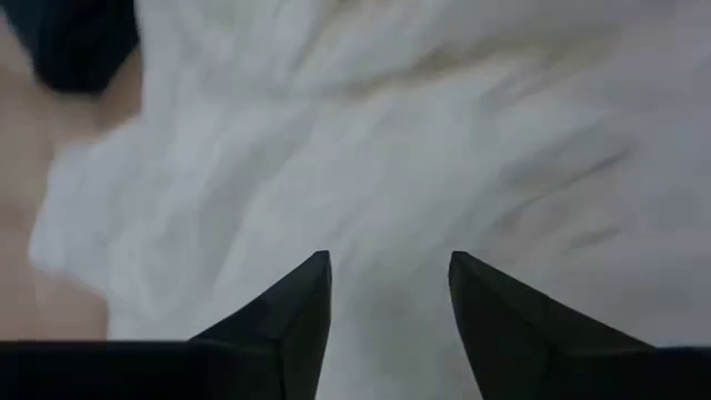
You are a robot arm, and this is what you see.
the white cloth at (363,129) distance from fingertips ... 3.8 inches
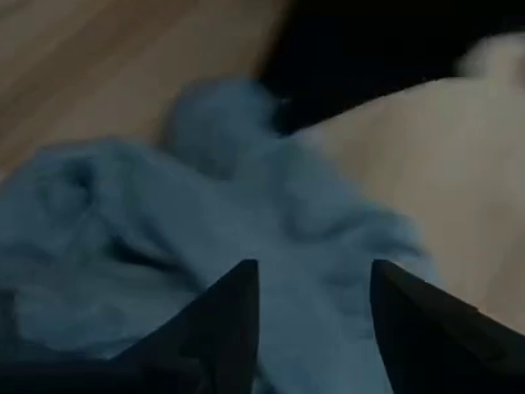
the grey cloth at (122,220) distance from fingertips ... 4.0 inches
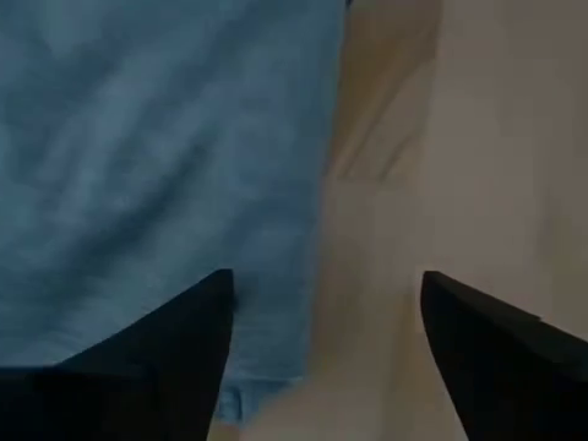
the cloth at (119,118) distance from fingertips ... 3.8 inches
